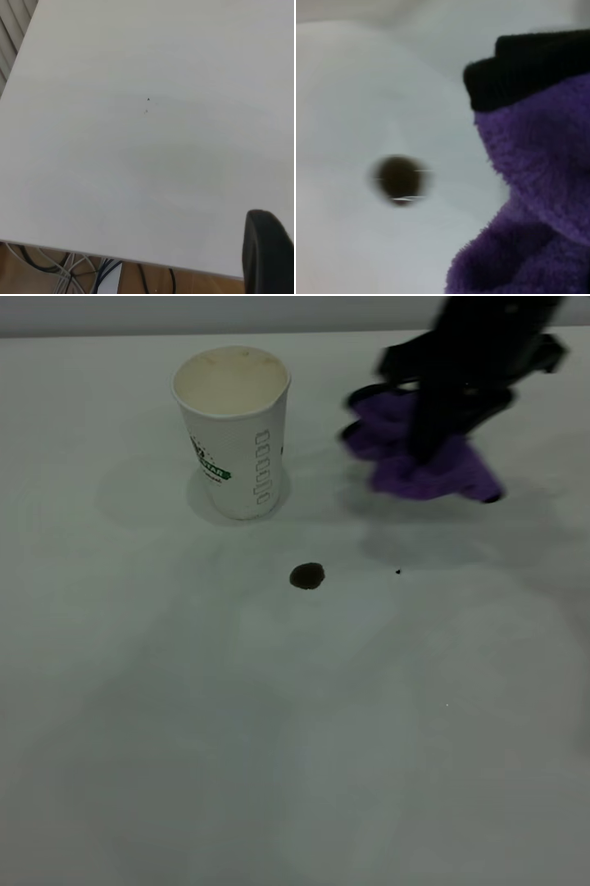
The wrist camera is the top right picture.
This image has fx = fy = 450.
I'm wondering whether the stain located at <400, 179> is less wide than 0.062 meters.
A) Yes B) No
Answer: A
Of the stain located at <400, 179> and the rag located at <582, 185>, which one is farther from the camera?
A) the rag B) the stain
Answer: B
